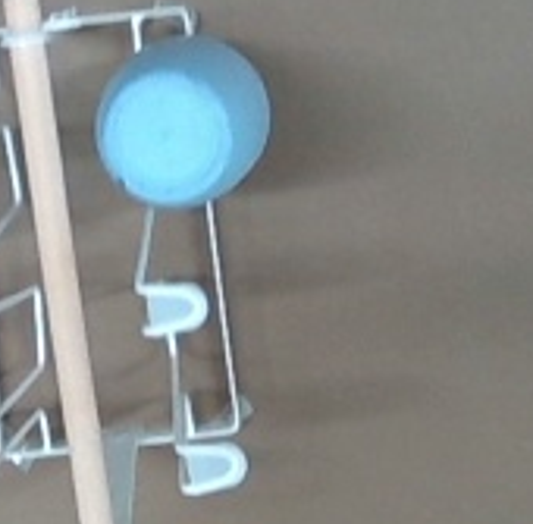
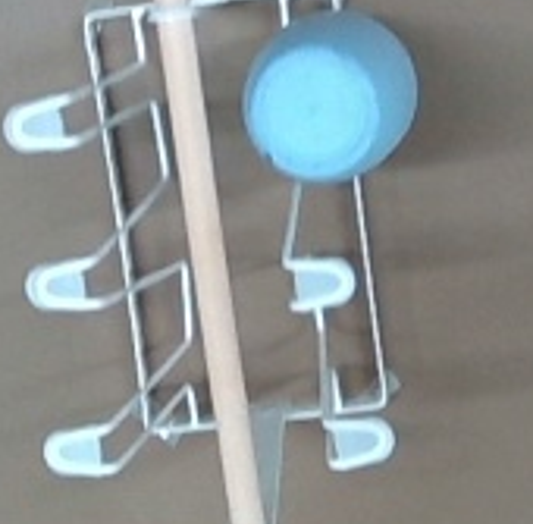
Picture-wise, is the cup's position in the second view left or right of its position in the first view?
Right
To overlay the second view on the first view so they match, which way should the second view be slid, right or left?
Left
